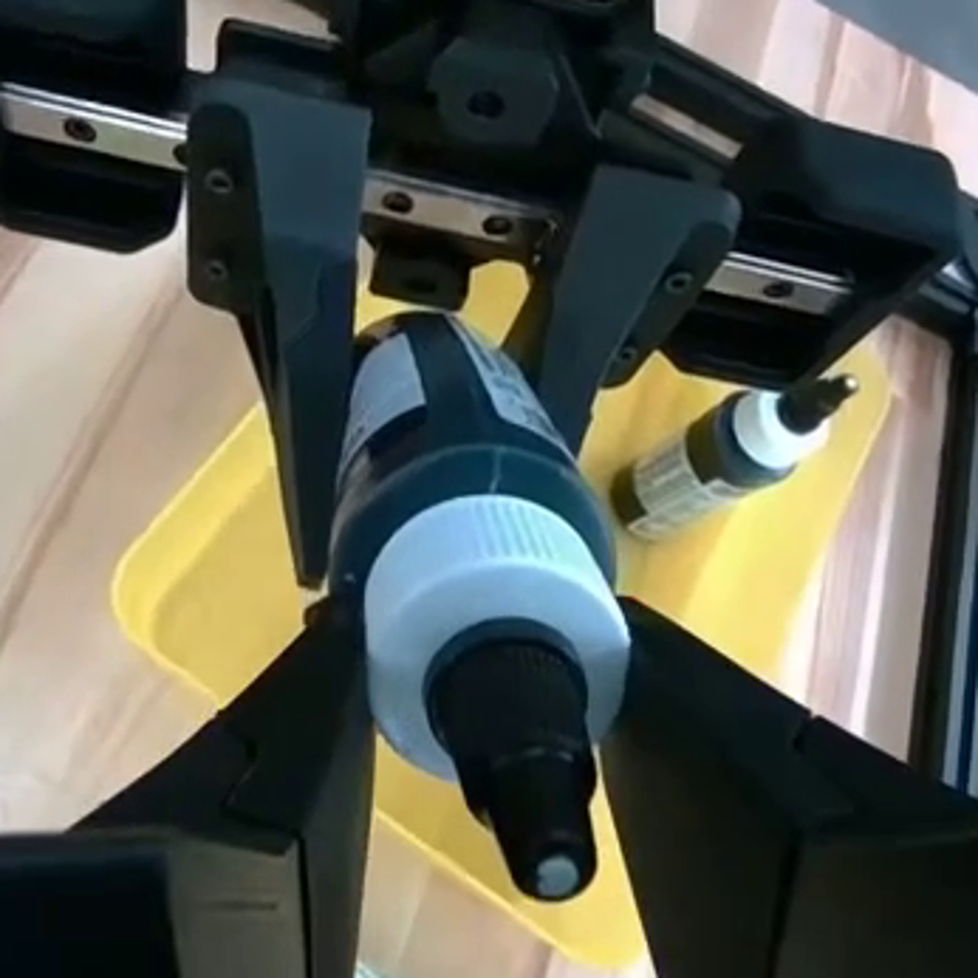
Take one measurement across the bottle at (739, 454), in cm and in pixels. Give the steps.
Physical size: about 3.2 cm
Opposite edges: (716, 407), (757, 488)
Apparent size = sqrt((757 - 716)^2 + (488 - 407)^2) = 91 px
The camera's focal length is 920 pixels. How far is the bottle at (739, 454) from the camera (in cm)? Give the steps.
Distance from the camera = focal length * physical size / apparent size = 920 * 3.2 / 91 = 32.4 cm
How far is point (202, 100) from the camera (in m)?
0.149
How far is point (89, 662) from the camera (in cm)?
30.8
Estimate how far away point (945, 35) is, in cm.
202.7
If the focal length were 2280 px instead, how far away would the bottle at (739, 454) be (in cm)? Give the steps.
Distance from the camera = focal length * physical size / apparent size = 2280 * 3.2 / 91 = 80.2 cm
